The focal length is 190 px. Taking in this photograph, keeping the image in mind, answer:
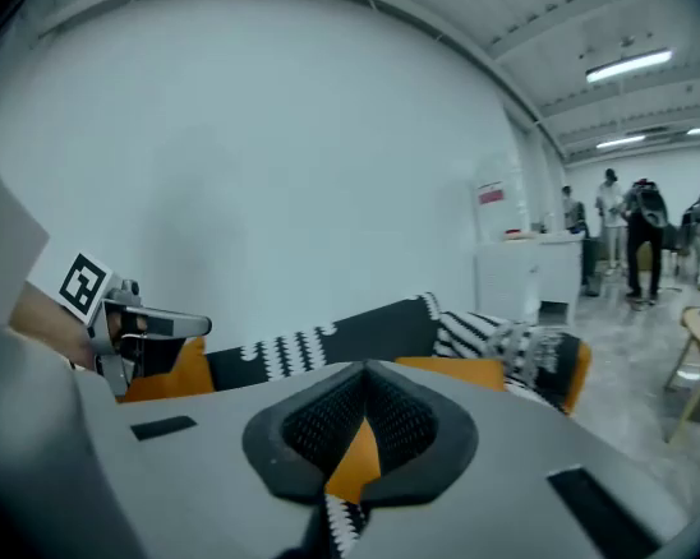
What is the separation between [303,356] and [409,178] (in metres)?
0.851

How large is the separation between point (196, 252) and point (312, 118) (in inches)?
25.11

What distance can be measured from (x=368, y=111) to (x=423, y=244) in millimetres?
672

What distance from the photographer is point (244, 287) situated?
58.2cm

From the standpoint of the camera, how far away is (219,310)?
21.80 inches

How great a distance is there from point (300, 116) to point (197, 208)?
0.500m

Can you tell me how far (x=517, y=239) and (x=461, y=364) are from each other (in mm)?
733

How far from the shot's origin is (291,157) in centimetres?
59.9

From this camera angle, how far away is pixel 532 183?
1.857 metres

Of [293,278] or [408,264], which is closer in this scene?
[293,278]

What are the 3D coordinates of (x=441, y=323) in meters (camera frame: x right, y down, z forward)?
(0.391, 0.196, 0.773)

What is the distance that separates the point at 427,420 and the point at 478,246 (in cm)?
113.9

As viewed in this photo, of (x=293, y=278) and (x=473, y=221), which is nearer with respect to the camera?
(x=293, y=278)

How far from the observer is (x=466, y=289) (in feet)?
3.259

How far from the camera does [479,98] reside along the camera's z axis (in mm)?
1042

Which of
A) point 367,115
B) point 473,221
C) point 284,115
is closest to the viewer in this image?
point 284,115

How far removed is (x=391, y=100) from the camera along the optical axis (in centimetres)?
72.6

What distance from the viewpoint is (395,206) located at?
77.3cm

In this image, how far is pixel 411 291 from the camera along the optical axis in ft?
2.737

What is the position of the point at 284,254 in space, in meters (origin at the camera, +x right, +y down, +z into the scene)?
(-0.218, -0.080, 0.624)

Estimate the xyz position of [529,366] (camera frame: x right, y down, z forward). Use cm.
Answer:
(52.5, 27.5, 41.3)

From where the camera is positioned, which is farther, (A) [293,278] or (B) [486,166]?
(B) [486,166]

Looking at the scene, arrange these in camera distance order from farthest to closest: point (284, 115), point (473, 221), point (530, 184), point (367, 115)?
point (530, 184) > point (473, 221) > point (367, 115) > point (284, 115)
